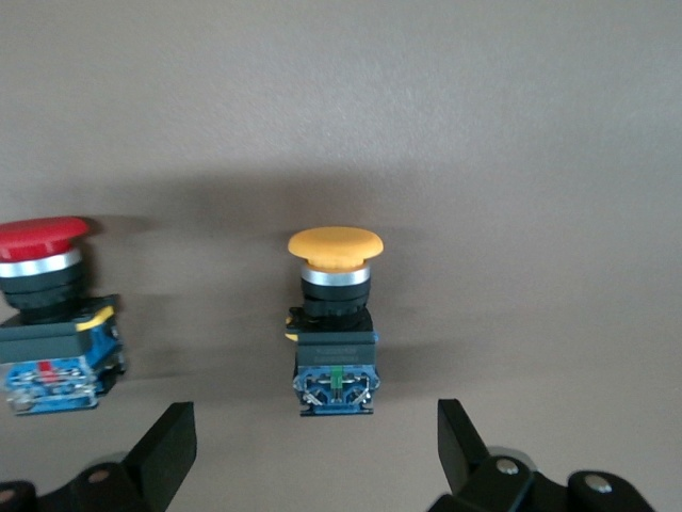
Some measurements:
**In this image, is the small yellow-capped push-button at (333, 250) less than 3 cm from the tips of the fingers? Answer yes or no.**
No

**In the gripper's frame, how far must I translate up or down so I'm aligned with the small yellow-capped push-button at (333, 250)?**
6.2 cm up

